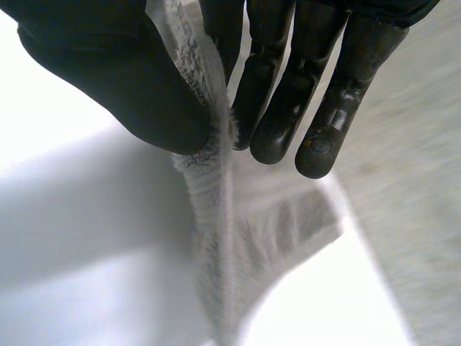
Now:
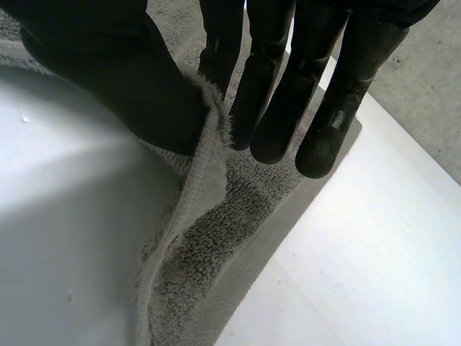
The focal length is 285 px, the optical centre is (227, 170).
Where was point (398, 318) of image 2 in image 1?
out of view
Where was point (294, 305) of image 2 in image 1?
out of view
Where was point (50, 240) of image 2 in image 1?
out of view
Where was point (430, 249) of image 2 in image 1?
out of view
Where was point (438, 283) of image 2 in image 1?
out of view
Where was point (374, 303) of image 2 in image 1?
out of view
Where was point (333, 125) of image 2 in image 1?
on the gripper
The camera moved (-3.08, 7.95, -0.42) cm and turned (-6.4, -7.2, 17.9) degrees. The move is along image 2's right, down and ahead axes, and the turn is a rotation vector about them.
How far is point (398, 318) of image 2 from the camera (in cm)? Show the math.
Same point in image 1: out of view, so can't triangulate
Estimated depth ≈ 20.3 cm
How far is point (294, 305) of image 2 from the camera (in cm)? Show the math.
Same point in image 1: out of view, so can't triangulate
Estimated depth ≈ 16.1 cm
